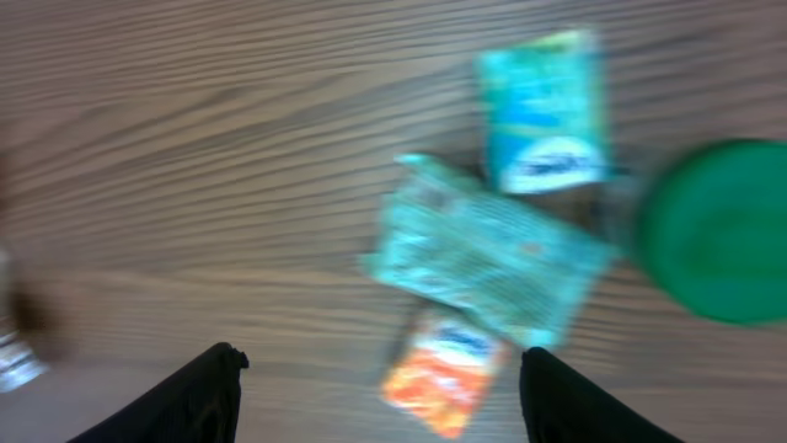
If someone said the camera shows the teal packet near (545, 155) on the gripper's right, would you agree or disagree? agree
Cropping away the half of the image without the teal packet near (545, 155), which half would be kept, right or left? right
